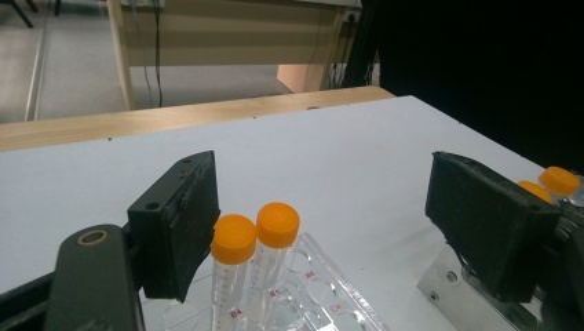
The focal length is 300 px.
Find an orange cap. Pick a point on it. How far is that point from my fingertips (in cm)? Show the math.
Where the fingertips would meet: at (318, 170), depth ~ 11.2 cm
Orange cap: at (234, 239), depth ~ 12.9 cm
Ahead = object depth - fingertip depth = 12.9 - 11.2 = 1.7 cm
Right of the fingertips ~ -3.4 cm
Down from the fingertips ~ 3.0 cm
Total distance = sqrt(ahead**2 + right**2 + down**2) = sqrt(1.7**2 + (-3.4)**2 + 3.0**2) = 4.8 cm
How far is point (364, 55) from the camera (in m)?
1.539
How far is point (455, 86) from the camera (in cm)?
119.2
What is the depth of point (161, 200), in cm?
6.9
